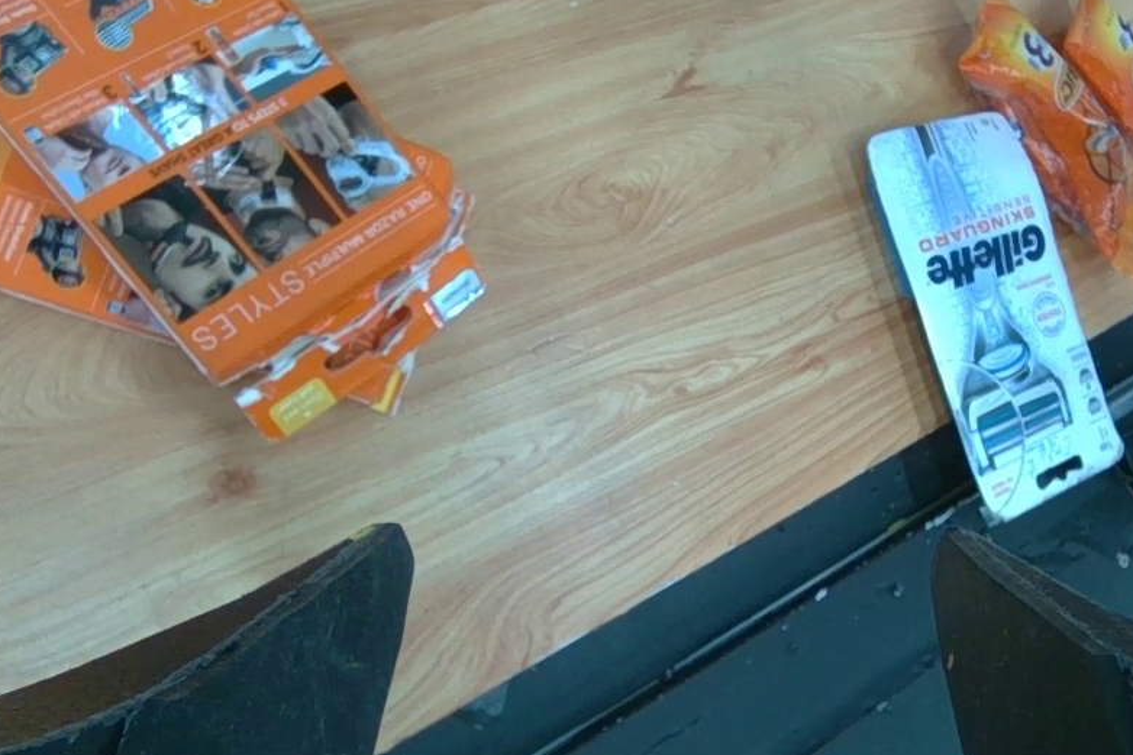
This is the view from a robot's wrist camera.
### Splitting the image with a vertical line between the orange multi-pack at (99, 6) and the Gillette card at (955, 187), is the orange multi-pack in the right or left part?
left

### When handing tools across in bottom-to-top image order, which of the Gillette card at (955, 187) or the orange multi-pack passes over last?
the orange multi-pack

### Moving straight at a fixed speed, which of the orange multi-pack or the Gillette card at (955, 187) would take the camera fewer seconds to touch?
the orange multi-pack

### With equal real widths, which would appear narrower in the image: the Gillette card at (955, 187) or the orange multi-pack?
the Gillette card

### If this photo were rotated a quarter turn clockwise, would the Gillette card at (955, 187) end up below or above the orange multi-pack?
below

